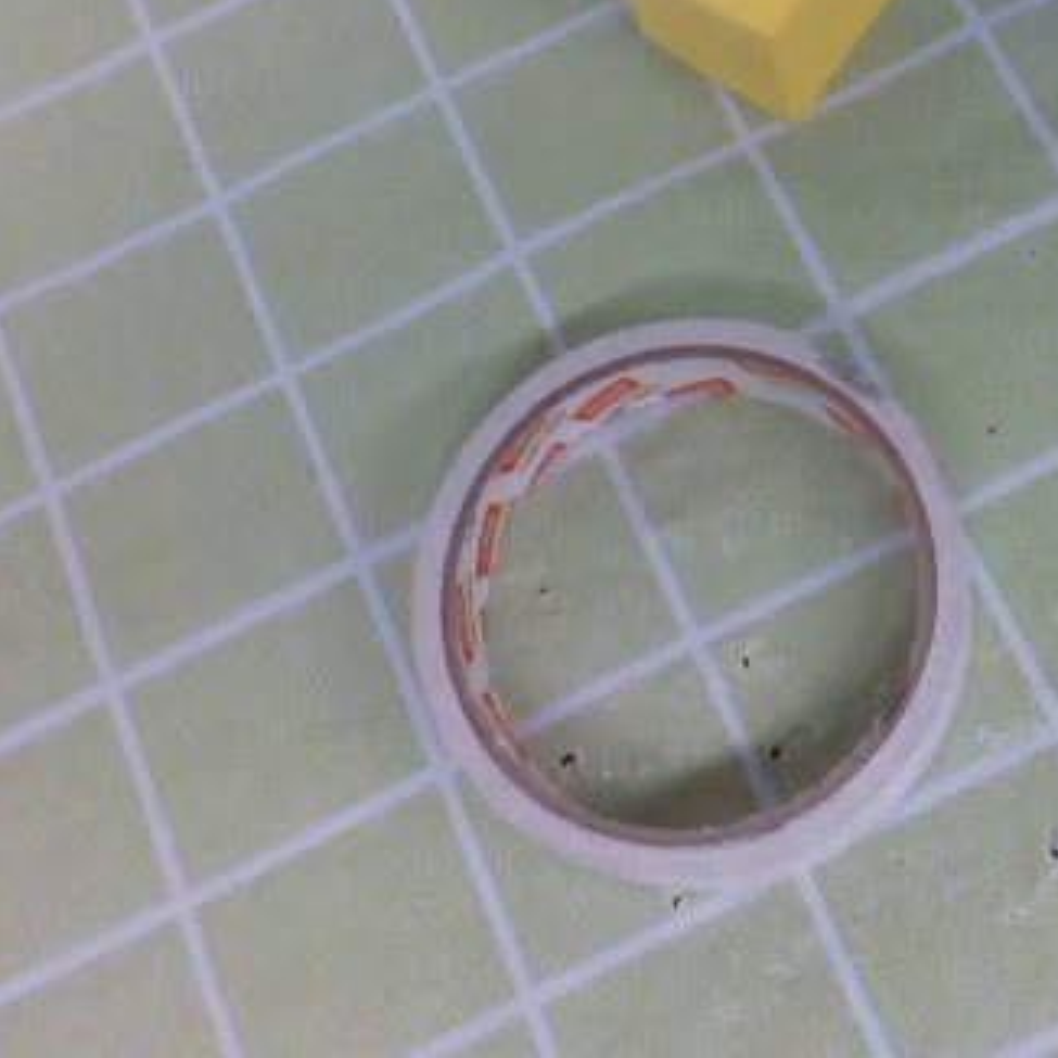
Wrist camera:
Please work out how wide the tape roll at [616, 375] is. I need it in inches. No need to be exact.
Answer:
4in.
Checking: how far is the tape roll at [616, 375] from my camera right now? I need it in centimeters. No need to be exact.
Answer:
34cm.
